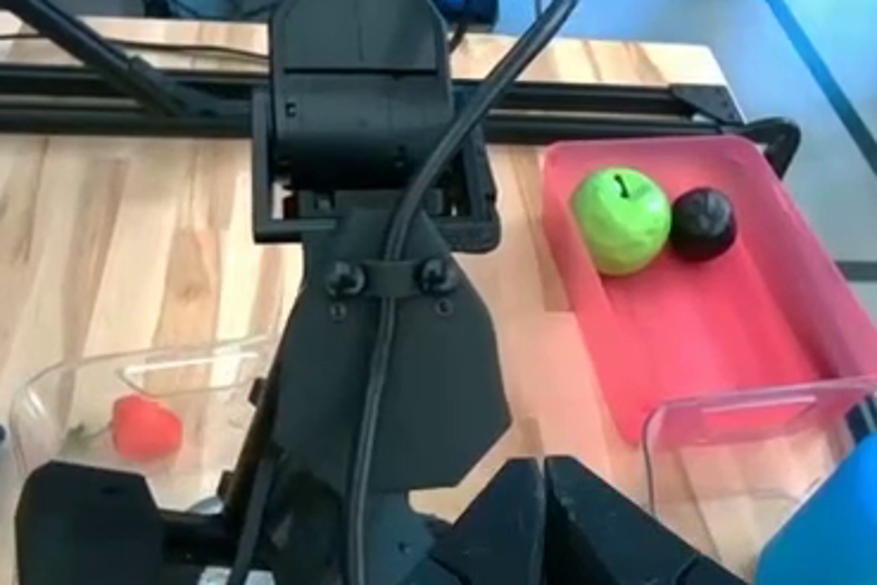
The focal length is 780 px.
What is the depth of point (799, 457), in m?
0.539
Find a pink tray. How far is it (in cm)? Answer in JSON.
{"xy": [737, 324], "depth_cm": 60.6}
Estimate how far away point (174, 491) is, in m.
0.468
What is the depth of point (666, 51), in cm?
84.5
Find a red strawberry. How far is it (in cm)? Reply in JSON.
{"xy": [146, 424], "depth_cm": 46.5}
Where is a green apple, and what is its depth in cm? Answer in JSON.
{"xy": [621, 208], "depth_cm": 56.9}
